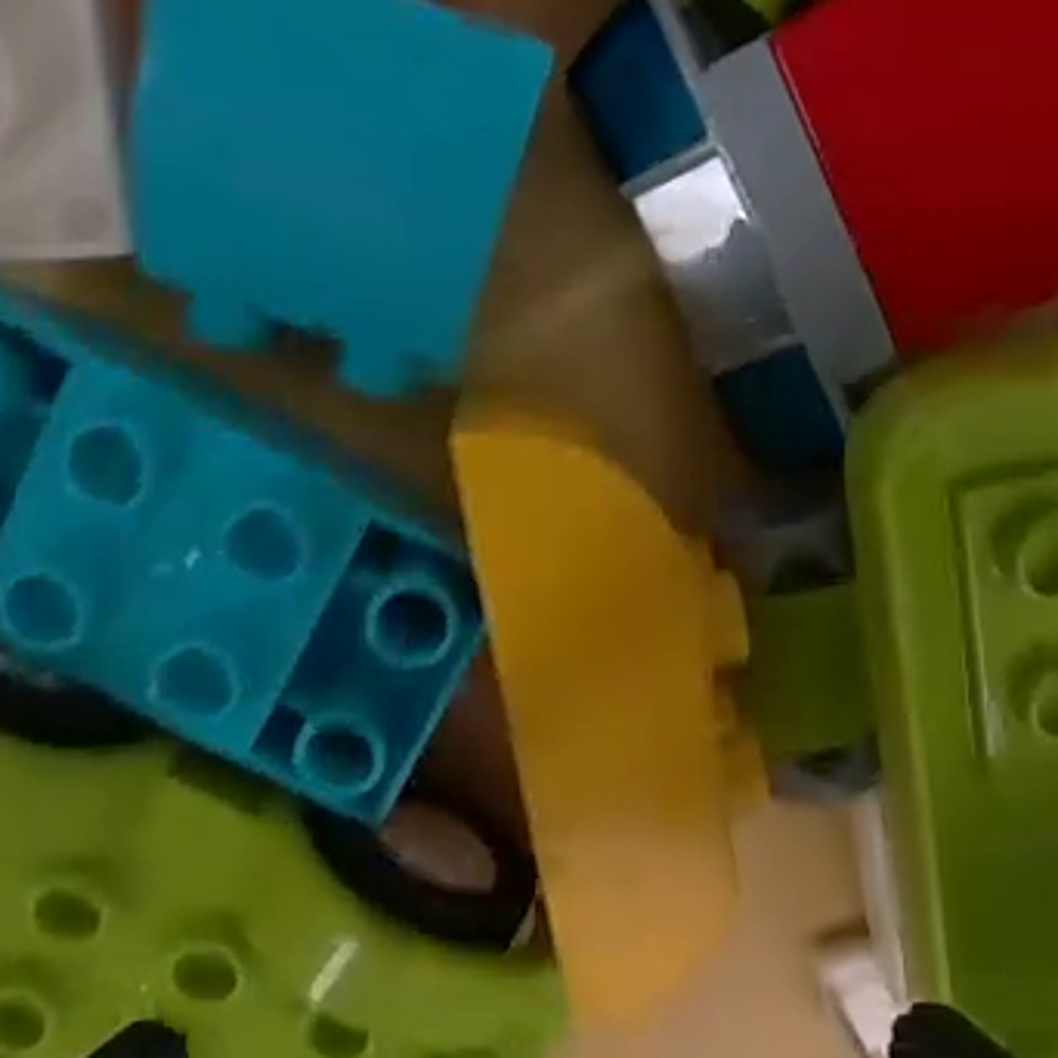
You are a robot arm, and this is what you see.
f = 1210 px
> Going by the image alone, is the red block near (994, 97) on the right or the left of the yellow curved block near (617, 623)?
Right
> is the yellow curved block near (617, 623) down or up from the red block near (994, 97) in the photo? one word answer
Down
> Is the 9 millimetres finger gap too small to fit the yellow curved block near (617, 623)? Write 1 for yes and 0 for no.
1
